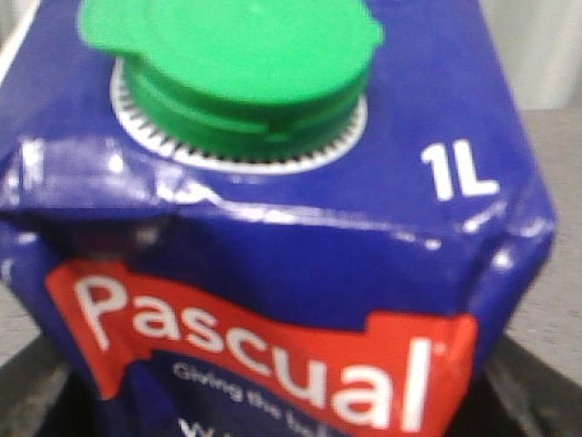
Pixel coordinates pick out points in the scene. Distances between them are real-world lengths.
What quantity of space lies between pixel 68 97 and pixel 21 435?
4.0cm

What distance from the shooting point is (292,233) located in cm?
6.1

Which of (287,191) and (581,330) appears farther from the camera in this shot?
(581,330)

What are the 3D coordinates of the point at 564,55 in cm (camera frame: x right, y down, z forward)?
(27.1, -16.2, 63.1)

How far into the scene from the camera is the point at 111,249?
0.065 metres

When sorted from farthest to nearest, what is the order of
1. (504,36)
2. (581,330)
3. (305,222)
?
1. (504,36)
2. (581,330)
3. (305,222)

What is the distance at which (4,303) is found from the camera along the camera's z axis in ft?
1.244

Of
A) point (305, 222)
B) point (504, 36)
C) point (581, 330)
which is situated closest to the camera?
point (305, 222)

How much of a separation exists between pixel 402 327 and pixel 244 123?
0.026m

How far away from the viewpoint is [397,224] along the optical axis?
61 millimetres

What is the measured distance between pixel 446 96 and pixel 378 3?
0.063ft

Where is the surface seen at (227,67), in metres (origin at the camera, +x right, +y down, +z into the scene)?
(-0.006, -0.015, 0.060)

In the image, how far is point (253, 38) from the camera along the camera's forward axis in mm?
62

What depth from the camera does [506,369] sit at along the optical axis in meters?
0.085

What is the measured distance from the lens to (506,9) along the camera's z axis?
61.5cm

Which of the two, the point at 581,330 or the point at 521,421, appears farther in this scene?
the point at 581,330

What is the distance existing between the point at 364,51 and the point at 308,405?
0.041m

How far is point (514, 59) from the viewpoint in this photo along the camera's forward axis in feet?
2.122

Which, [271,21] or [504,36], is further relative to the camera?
[504,36]

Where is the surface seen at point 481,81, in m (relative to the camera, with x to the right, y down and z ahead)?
(0.022, -0.016, 0.074)

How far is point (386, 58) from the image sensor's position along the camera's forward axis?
7.5 cm

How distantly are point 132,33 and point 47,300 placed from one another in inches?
1.22
